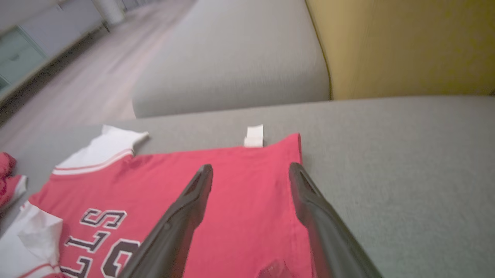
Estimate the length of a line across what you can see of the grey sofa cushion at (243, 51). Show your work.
True size ≈ 50.8 cm
Endpoints: (152, 60), (319, 44)
Size in pixels = √((319 - 152)² + (60 - 44)²) = 168 px
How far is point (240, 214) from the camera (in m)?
0.21
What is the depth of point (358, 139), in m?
0.25
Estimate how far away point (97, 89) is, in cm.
142.7
